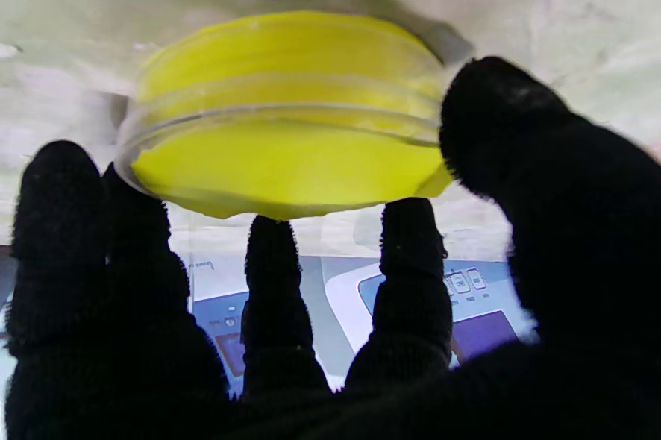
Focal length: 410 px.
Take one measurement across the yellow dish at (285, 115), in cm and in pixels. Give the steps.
Actual span ≈ 7.1 cm
Edges: (121, 130), (439, 102)
Apparent span = sqrt((439 - 121)^2 + (130 - 102)^2) = 319 px
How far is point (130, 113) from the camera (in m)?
0.094
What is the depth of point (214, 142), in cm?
8.6
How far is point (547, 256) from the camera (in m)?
0.061
